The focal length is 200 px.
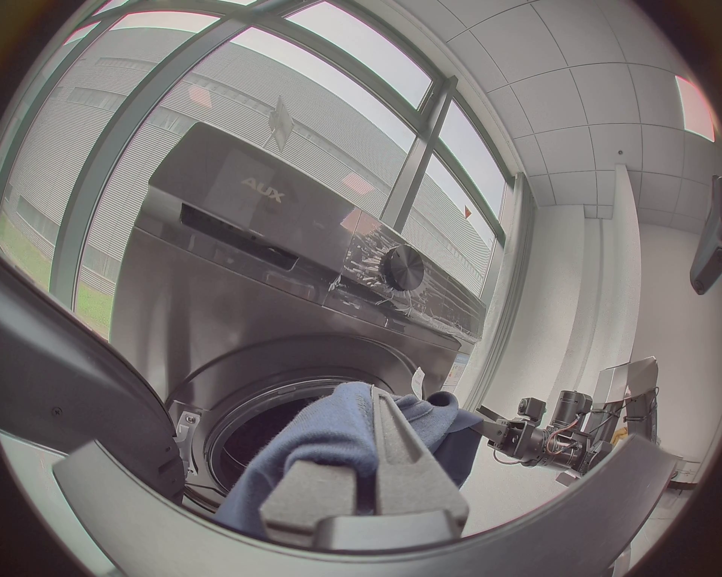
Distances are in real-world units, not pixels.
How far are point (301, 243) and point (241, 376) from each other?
16.1 cm

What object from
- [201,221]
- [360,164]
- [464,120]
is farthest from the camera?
[464,120]

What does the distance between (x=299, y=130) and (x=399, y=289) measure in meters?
1.076

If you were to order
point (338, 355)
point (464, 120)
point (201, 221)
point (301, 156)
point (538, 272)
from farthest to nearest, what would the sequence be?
point (538, 272) > point (464, 120) > point (301, 156) > point (338, 355) > point (201, 221)

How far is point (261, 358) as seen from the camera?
19.3 centimetres

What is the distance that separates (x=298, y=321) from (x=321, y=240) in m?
0.088

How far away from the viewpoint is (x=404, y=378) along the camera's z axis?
0.987 ft

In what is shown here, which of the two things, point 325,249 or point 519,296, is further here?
point 519,296

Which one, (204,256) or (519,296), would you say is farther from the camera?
(519,296)

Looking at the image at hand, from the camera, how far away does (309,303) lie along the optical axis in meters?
0.202

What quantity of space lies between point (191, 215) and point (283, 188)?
0.090 meters

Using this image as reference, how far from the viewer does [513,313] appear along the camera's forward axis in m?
1.873

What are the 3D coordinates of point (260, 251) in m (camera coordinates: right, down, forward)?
(-0.095, -0.034, 0.171)

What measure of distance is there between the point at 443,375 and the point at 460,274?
1.508 metres

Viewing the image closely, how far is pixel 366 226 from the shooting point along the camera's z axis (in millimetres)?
223

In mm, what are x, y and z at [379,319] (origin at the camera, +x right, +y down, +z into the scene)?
(24, 40, 248)

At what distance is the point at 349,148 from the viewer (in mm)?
988

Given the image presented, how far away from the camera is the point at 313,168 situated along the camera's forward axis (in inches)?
35.81

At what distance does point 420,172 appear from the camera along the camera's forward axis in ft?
3.467

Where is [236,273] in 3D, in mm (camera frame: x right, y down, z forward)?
(-116, -13, 164)

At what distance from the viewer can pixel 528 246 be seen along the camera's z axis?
6.350 feet

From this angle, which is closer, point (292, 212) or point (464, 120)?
point (292, 212)

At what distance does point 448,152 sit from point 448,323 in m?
1.588
